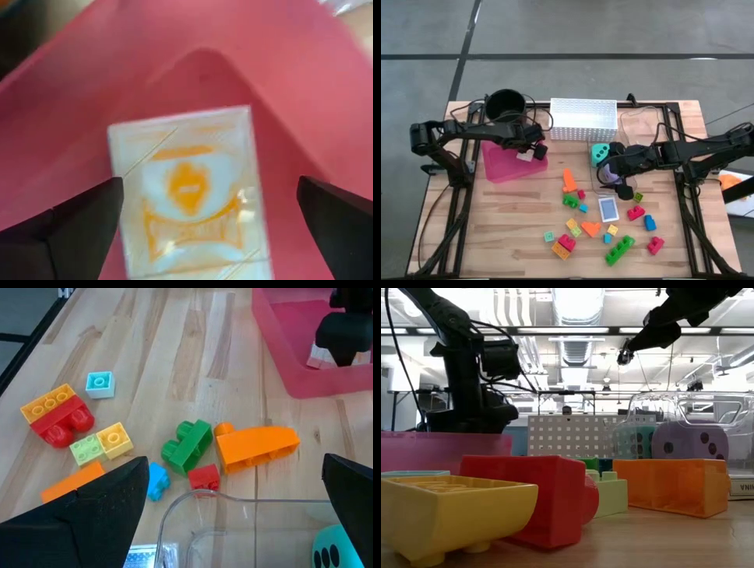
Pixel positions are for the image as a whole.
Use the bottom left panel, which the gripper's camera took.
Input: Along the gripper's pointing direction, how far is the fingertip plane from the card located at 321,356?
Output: roughly 310 millimeters
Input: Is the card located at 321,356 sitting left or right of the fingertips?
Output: right
